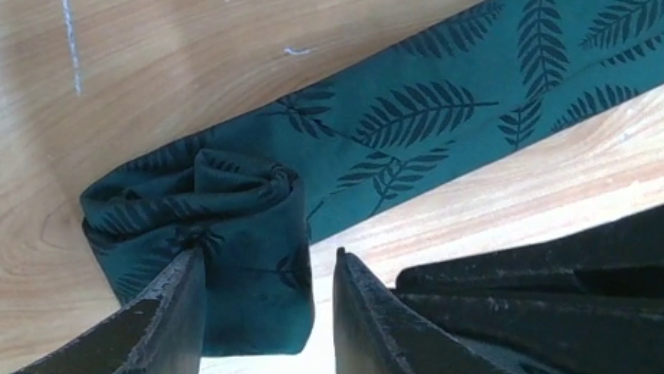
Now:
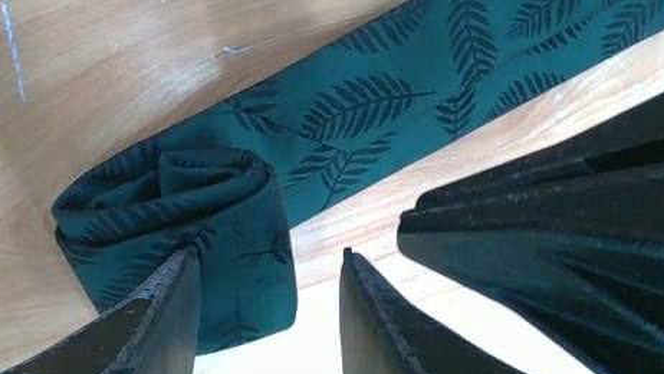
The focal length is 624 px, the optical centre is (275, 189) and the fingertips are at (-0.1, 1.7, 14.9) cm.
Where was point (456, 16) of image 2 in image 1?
[527, 23]
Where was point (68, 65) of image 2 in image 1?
[126, 61]
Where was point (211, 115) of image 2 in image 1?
[263, 115]
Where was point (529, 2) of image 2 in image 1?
[608, 11]
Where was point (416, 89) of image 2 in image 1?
[479, 99]
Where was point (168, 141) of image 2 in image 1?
[216, 138]
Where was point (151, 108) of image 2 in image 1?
[208, 108]
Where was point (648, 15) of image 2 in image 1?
out of view
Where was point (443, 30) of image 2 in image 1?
[512, 38]
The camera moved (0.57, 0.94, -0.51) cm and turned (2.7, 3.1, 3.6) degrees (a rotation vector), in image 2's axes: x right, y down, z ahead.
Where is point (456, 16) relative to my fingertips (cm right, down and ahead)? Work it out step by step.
Same point in image 1: (527, 23)
Lens distortion: small
Without the rotation = (527, 23) rotated by (-2.7, -3.1, -3.6) degrees = (476, 43)
Parallax in y = 43 − 16 = 27 px
Pixels from centre = 43 − 189 = -146 px
Depth = (focal length × move down − pixels from centre × move ahead) / parallax = (624 × 0.94 − (-146) × (-0.51)) / 27 = (586.56 − 74.46) / 27 = 512.1 / 27 = 19.0 cm
Right of the camera = (x − centre x) × depth / focal length = (456 − 275) × 19.0 / 624 = 5.5 cm
Down from the camera = (y − centre y) × depth / focal length = (16 − 189) × 19.0 / 624 = -5.3 cm
Offset = (right, down, depth) − fingertips = (5.5, -5.3, 19.0) − (-0.1, 1.7, 14.9) = (5.6, -7.0, 4.1) cm
Would closing now pinch that exact spot? no
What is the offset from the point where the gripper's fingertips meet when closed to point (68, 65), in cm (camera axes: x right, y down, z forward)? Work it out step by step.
Same point in image 1: (126, 61)
Lens distortion: small
Without the rotation = (126, 61) rotated by (-2.7, -3.1, -3.6) degrees = (84, 100)
Parallax in y = 100 − 65 = 35 px
Pixels from centre = 100 − 189 = -89 px
Depth = (focal length × move down − pixels from centre × move ahead) / parallax = (624 × 0.94 − (-89) × (-0.51)) / 35 = (586.56 − 45.39) / 35 = 541.17 / 35 = 15.5 cm
Right of the camera = (x − centre x) × depth / focal length = (68 − 275) × 15.5 / 624 = -5.1 cm
Down from the camera = (y − centre y) × depth / focal length = (65 − 189) × 15.5 / 624 = -3.1 cm
Offset = (right, down, depth) − fingertips = (-5.1, -3.1, 15.5) − (-0.1, 1.7, 14.9) = (-5.0, -4.8, 0.6) cm
Would closing now pinch that exact spot? no
